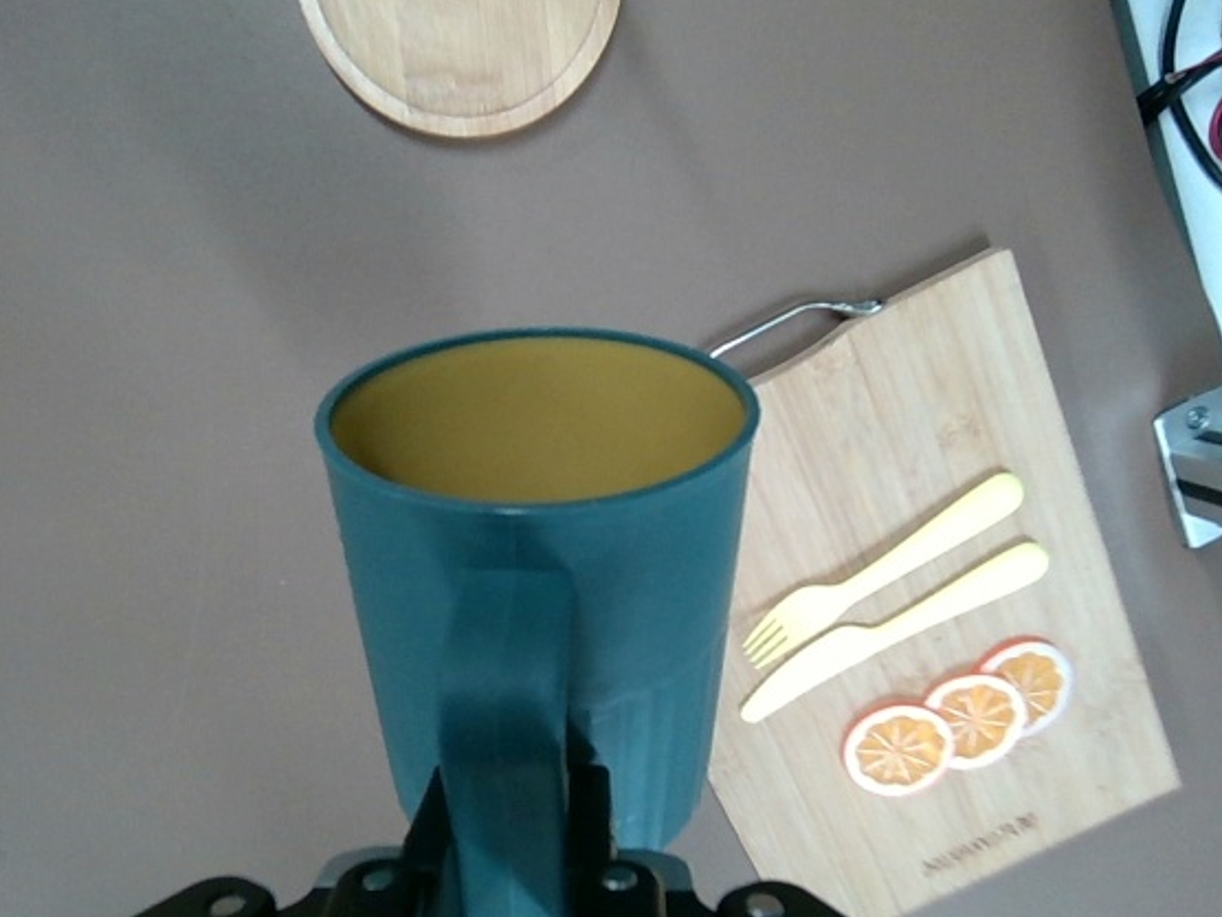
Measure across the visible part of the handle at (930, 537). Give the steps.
Real size: about 9.9 cm
Edge pixels: (848, 588), (1021, 482)
Size in the image = sqrt((1021 - 848)^2 + (588 - 482)^2) = 203 px
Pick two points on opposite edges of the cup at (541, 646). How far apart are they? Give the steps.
Real size: about 6.7 cm
Edge pixels: (372, 684), (728, 606)
Size in the image = sqrt((728 - 372)^2 + (684 - 606)^2) = 364 px
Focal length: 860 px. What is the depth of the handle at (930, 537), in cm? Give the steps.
Depth = focal length * real size / size in the image = 860 * 9.9 / 203 = 41.9 cm
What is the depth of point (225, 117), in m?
0.37
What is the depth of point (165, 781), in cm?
45.0
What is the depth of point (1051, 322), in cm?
42.0
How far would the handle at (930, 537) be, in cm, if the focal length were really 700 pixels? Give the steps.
Depth = focal length * real size / size in the image = 700 * 9.9 / 203 = 34.1 cm
